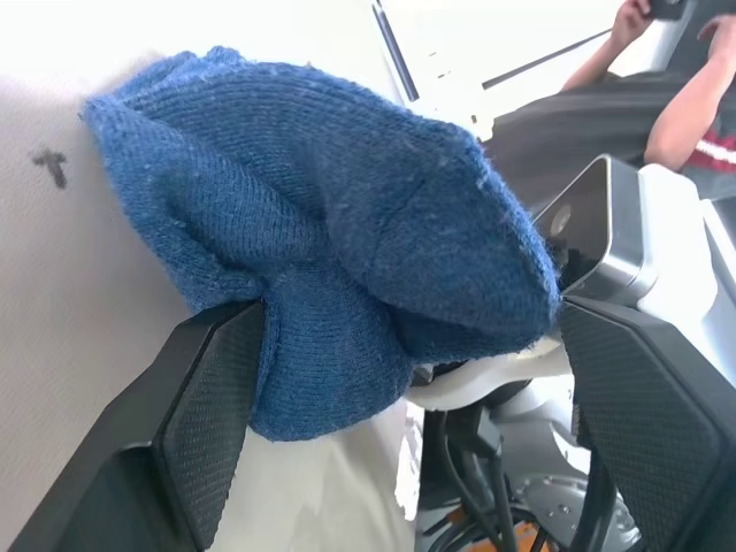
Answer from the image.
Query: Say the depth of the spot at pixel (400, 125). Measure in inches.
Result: 2.8 inches
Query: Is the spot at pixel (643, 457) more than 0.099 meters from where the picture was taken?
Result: No
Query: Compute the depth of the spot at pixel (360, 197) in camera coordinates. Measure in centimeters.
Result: 8.2 centimeters
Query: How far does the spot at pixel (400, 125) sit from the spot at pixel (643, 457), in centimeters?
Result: 6.4 centimeters
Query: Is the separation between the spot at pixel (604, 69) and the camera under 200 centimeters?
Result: Yes
